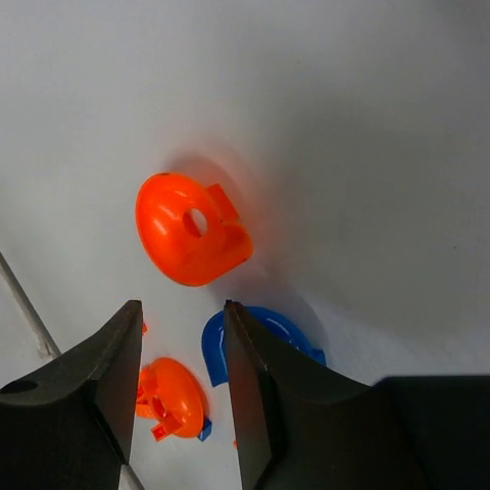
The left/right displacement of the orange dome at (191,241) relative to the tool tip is 0.4 centimeters right.
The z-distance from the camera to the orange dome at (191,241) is 16.5 centimeters.
